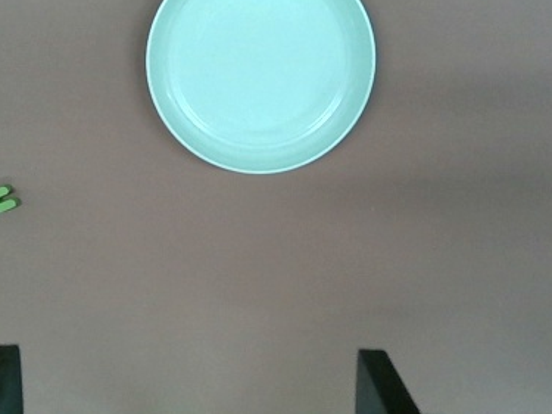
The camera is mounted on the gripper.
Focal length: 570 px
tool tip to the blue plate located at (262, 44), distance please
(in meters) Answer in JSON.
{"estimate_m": 0.382}
